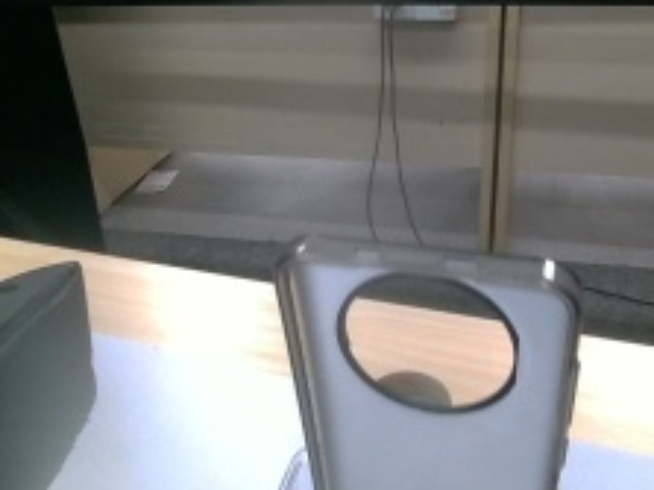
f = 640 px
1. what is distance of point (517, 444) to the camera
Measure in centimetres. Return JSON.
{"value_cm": 18.7}
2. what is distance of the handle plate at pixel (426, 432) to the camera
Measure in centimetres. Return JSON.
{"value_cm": 19.7}
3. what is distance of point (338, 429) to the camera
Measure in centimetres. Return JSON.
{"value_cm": 20.8}
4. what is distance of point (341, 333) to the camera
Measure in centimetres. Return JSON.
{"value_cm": 18.3}
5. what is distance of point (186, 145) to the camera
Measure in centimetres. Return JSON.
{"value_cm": 167.0}
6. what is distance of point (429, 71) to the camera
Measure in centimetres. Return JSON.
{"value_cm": 135.4}
